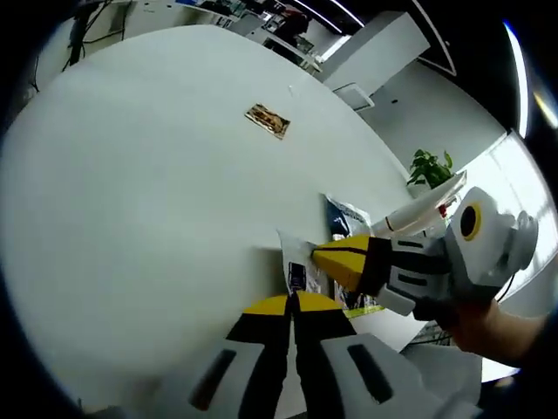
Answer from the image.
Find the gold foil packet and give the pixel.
267,120
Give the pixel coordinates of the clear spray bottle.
no clear spray bottle visible
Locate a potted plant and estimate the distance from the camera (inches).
430,168, 29 inches
